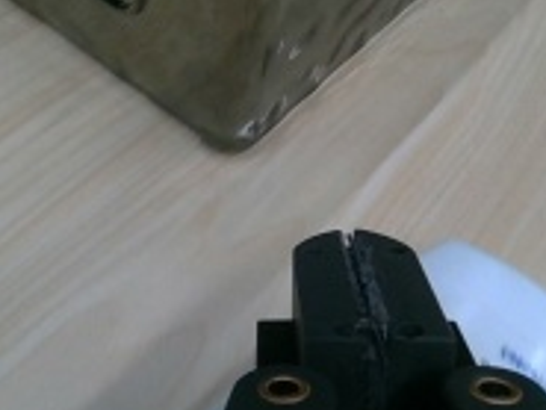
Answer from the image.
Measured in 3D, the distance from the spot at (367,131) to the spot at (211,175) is 0.052 m.
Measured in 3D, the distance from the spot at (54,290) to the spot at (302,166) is 0.078 m.
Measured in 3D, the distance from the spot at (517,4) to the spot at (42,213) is 0.188 m.
